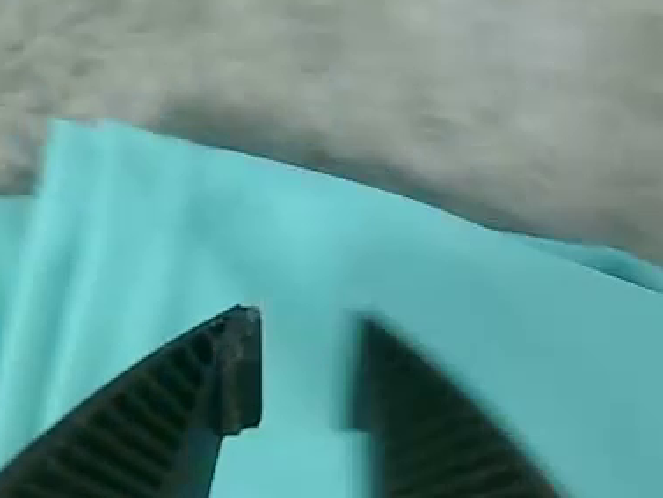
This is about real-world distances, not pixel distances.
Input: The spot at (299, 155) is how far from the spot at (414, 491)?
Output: about 9.6 centimetres
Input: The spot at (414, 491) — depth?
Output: about 9.3 centimetres
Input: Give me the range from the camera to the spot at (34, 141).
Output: about 16.6 centimetres
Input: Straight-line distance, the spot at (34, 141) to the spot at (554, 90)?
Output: about 11.4 centimetres
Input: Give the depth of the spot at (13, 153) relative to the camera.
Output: about 16.6 centimetres
